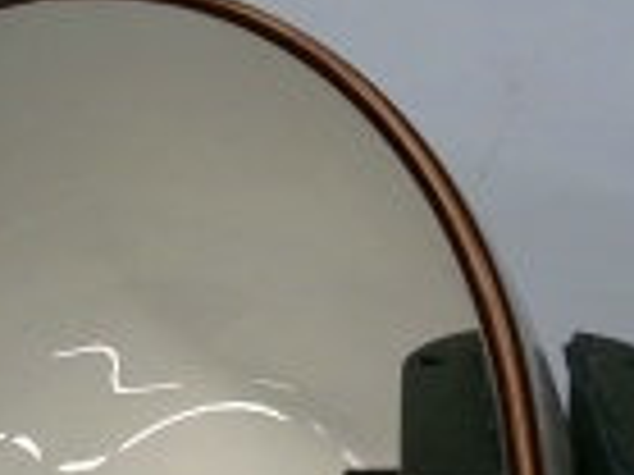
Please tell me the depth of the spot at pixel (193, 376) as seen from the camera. Around 5.1 inches.
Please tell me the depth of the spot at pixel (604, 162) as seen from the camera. Around 12.4 inches.
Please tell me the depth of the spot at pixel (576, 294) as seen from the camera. Around 11.2 inches.
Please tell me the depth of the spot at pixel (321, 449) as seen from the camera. Around 5.0 inches.
